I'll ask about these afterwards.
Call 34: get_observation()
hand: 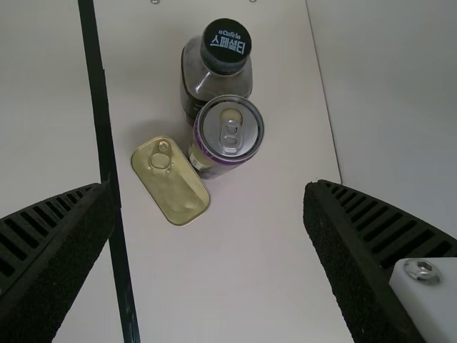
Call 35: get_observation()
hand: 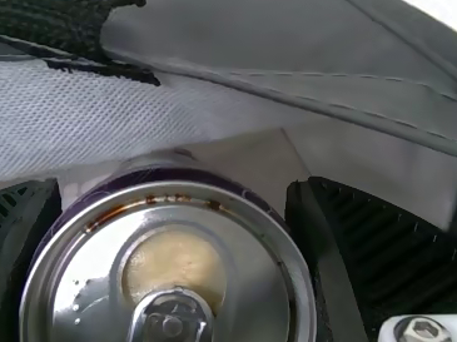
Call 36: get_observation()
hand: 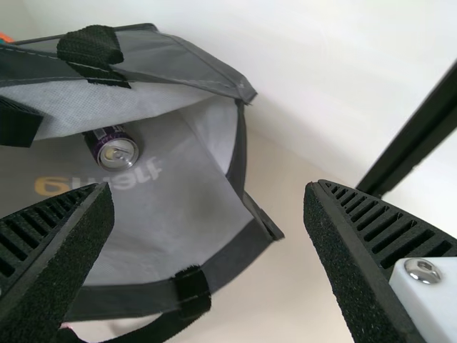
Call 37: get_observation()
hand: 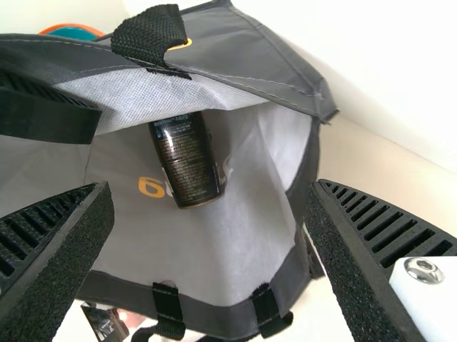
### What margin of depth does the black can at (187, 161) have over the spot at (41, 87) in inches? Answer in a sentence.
From the camera, the black can at (187, 161) is more distant than the spot at (41, 87) by 7.0 in.

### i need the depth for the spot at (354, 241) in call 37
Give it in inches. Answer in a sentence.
The camera sees the spot at (354, 241) in call 37 at a depth of 3.0 in.

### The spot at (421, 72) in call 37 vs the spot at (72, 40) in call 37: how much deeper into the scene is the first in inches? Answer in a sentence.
From the viewpoint, the spot at (421, 72) in call 37 is farther than the spot at (72, 40) in call 37 by approximately 5.8 in.

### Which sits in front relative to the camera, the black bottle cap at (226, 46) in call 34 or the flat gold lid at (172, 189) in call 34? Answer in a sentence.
Of the black bottle cap at (226, 46) in call 34 and the flat gold lid at (172, 189) in call 34, the lower depth value goes to the black bottle cap.

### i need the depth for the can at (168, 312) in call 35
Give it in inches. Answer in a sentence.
The distance between the lens and the can at (168, 312) in call 35 is 3.5 in.

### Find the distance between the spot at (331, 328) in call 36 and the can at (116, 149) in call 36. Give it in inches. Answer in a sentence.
The distance of the spot at (331, 328) in call 36 from the can at (116, 149) in call 36 is about 13.6 in.

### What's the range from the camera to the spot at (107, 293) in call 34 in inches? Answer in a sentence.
Relative to the camera, the spot at (107, 293) in call 34 sits at a depth of 12.9 in.

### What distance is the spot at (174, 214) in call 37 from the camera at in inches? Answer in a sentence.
The camera's distance to the spot at (174, 214) in call 37 comes out to 14.1 in.

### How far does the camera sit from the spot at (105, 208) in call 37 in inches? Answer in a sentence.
The depth of the spot at (105, 208) in call 37 is 4.2 in.

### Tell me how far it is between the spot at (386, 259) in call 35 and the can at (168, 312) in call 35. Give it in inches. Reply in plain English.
Straight-line distance, the spot at (386, 259) in call 35 to the can at (168, 312) in call 35: 1.6 in.

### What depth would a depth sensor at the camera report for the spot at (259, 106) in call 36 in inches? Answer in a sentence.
The distance from the camera to the spot at (259, 106) in call 36 is 17.5 in.

